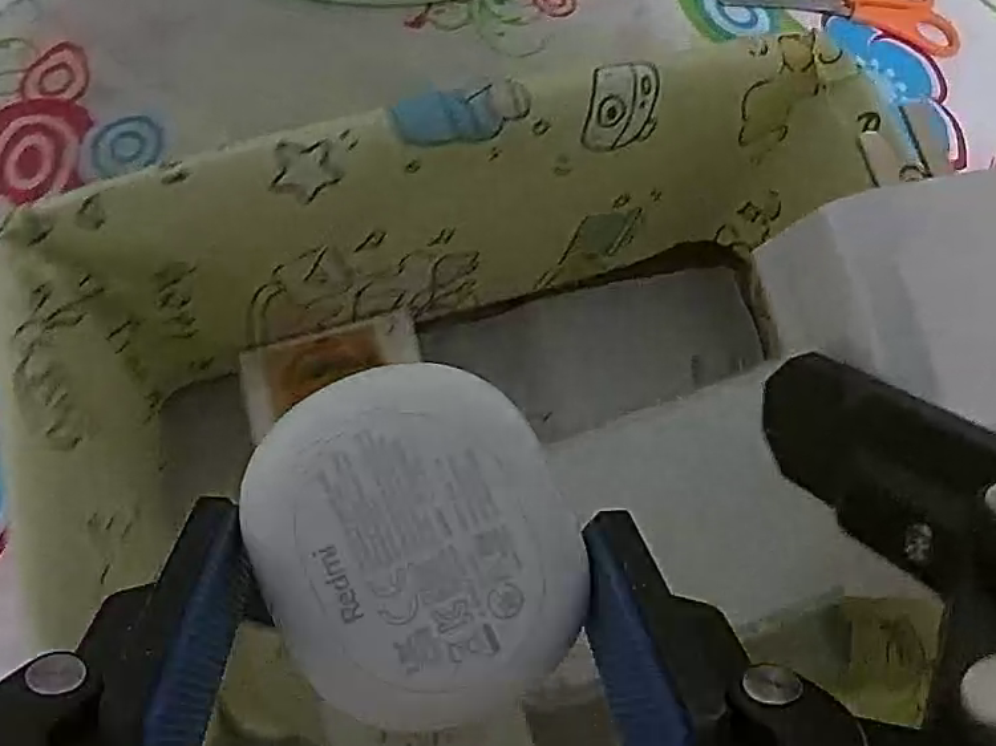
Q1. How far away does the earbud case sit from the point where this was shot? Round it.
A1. about 11 centimetres

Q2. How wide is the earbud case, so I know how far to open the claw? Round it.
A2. about 4 centimetres

